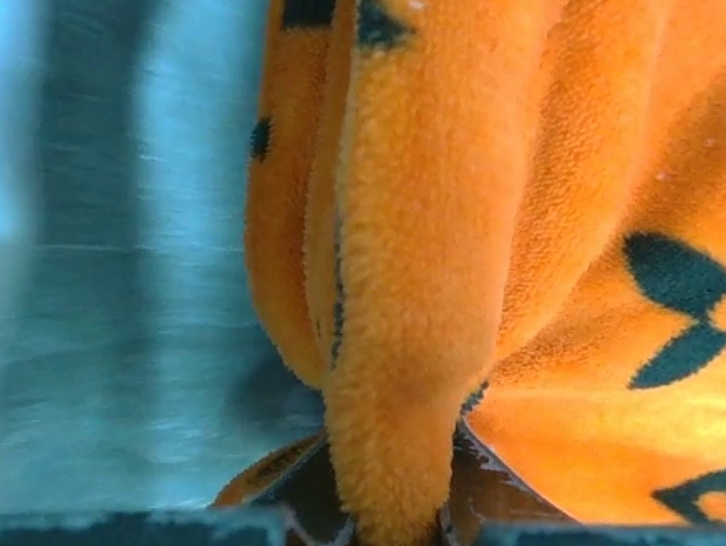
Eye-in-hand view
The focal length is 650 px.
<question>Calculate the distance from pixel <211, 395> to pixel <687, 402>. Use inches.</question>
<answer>5.0</answer>
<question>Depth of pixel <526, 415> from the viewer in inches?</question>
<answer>6.2</answer>
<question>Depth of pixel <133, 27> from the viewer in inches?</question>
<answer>5.0</answer>
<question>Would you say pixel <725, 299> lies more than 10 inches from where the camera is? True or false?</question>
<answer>false</answer>
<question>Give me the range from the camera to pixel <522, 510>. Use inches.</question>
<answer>3.0</answer>
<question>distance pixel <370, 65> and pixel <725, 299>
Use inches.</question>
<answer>5.0</answer>
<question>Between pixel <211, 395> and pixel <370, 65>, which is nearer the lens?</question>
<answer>pixel <370, 65></answer>
